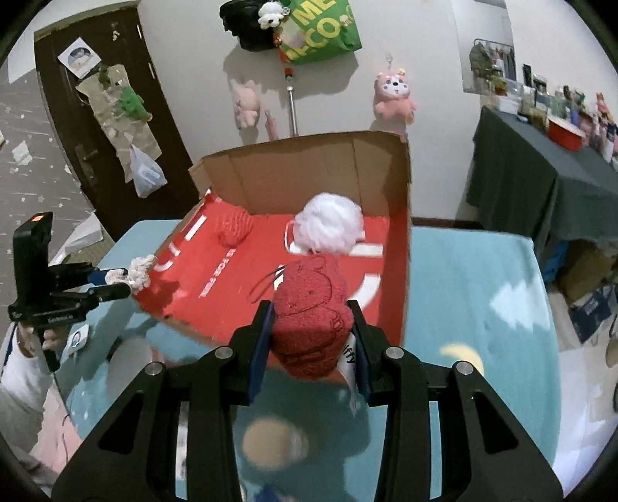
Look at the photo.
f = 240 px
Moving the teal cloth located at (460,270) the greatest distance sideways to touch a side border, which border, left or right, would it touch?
Left.
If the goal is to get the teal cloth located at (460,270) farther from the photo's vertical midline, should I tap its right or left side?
Left.
